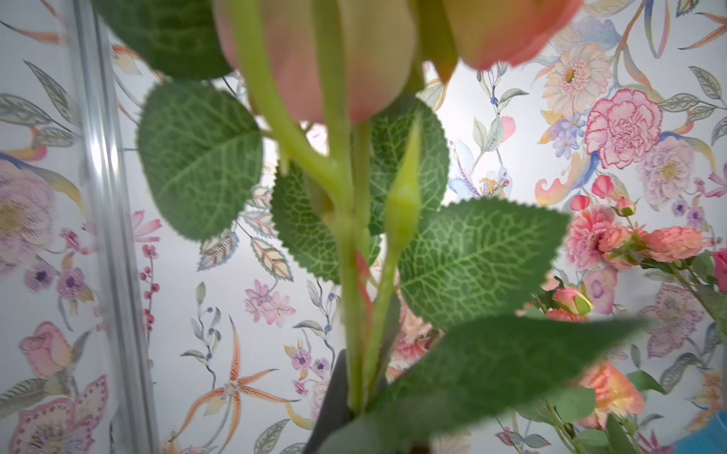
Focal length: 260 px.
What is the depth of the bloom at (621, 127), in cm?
51.6
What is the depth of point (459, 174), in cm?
49.1
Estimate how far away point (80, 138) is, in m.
0.399
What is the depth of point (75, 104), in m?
0.394
